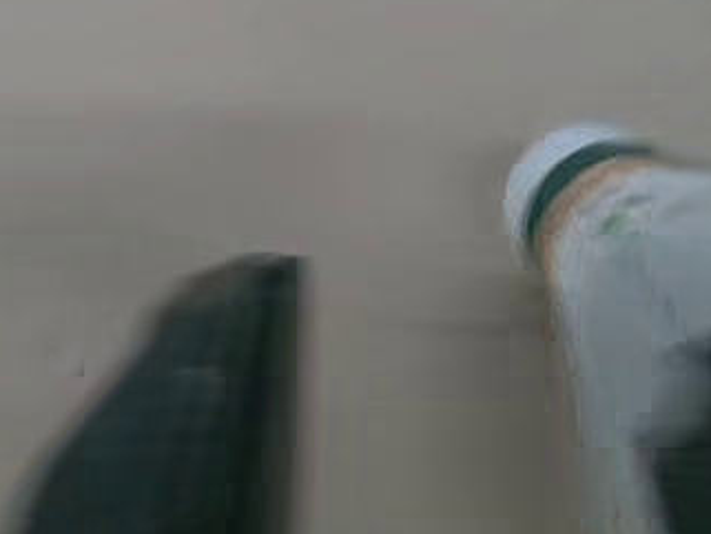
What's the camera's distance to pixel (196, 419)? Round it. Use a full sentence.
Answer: The distance from the camera to pixel (196, 419) comes out to 7 centimeters.
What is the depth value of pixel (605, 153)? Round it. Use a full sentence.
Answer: The distance from the camera to pixel (605, 153) comes out to 13 centimeters.
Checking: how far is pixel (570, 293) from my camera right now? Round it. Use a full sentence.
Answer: Pixel (570, 293) appears at a camera distance of 12 centimeters.
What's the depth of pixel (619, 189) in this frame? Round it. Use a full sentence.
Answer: In camera coordinates, pixel (619, 189) has a depth of 12 centimeters.
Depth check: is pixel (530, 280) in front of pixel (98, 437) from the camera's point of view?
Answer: no
